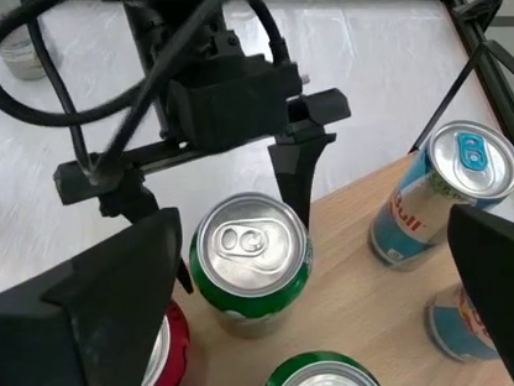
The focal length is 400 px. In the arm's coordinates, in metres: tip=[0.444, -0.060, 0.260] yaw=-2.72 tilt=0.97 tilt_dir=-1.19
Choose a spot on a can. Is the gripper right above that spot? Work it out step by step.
Can: at (250, 254)
Where the gripper would land: (277, 361)
Error right in the picture: about -0.021 m
Error up in the picture: about 0.031 m
Picture right, in the arm's axes = (cos(yaw), sin(yaw)) = (cos(-2.72), sin(-2.72)) = (-0.912, -0.409)
Picture up, in the arm's axes = (-sin(yaw), cos(yaw)) = (0.409, -0.912)
Move = error right * picture right + error up * picture up = -0.021 * (-0.912, -0.409) + 0.031 * (0.409, -0.912) = (0.032, -0.020) m
Goal = tip + move = (0.444, -0.060) + (0.032, -0.020) = (0.476, -0.080) m
Distance to move = sqrt(0.032^2 + (-0.020)^2) = 0.038 m
Lined up (within 0.02 m)? 0.038 >= 0.02, so no
